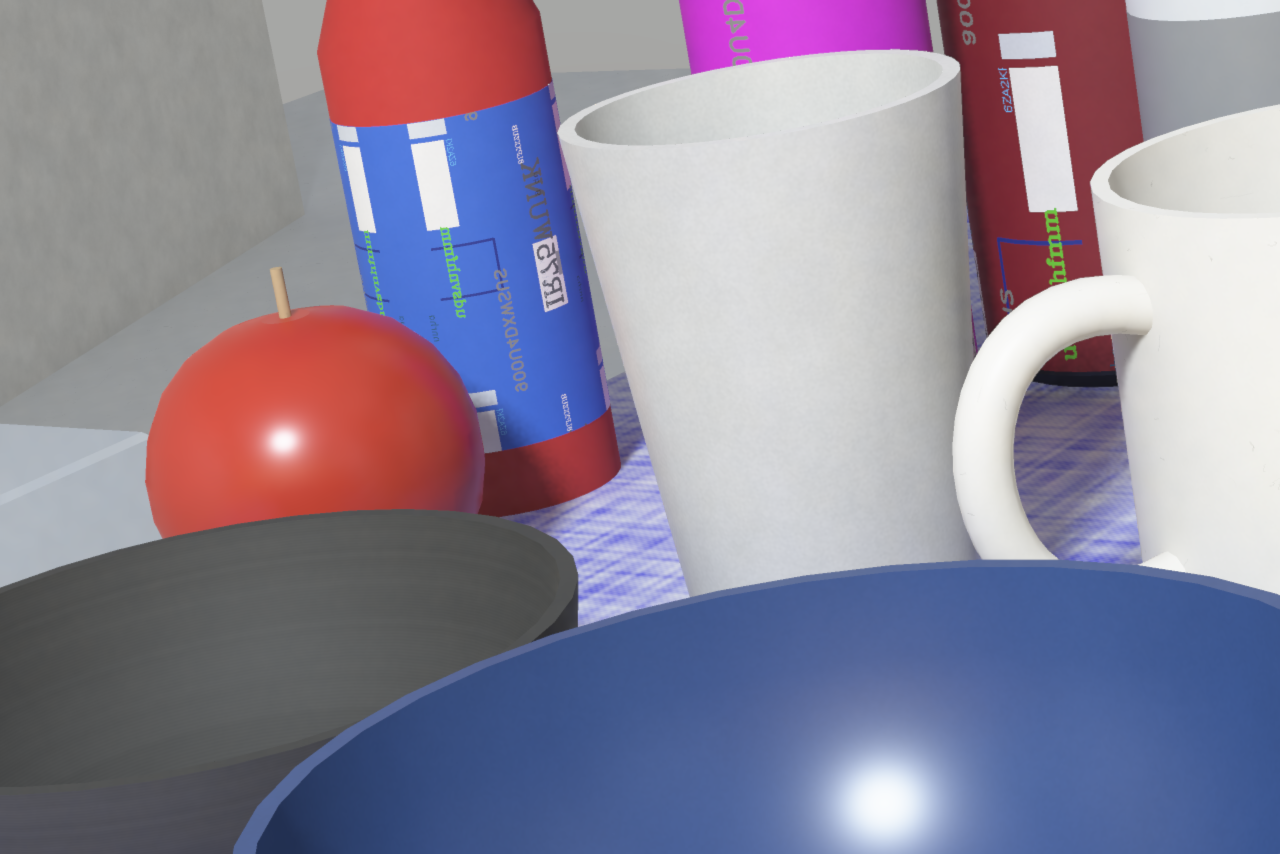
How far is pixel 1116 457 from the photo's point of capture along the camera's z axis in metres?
0.732

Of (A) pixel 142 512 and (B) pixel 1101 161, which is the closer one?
(B) pixel 1101 161

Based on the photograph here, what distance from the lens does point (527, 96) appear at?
0.751m

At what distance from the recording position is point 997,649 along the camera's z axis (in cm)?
49.6

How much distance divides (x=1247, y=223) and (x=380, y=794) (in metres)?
0.174

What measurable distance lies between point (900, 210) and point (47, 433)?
1.420m

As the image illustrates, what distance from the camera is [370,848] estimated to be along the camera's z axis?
470 mm

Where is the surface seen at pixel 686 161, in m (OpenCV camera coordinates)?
(0.008, -0.044, 0.575)

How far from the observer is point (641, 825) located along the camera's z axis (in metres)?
0.498

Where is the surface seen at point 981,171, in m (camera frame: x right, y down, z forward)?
(0.077, -0.058, 0.784)

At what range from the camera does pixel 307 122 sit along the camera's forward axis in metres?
6.596

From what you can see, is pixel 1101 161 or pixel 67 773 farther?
pixel 1101 161

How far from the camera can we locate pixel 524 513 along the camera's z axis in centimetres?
76.6

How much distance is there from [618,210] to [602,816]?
0.426 ft

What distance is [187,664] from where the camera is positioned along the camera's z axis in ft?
2.053

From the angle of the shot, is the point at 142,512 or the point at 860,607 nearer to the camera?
the point at 860,607

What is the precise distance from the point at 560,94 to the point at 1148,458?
5.872m
